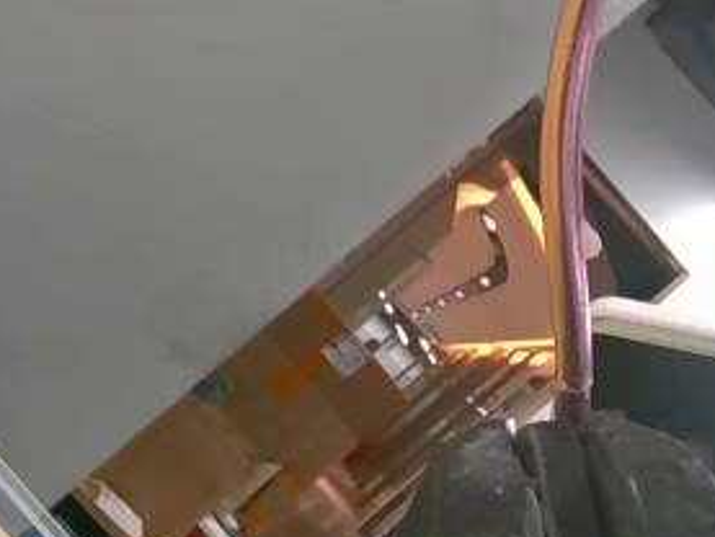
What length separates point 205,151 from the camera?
90.0cm

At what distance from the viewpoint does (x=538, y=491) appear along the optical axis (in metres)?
0.072

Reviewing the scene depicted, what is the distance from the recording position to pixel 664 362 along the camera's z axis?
0.186m

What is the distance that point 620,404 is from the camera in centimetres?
18.9

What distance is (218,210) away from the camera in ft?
3.099

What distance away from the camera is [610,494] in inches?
2.75
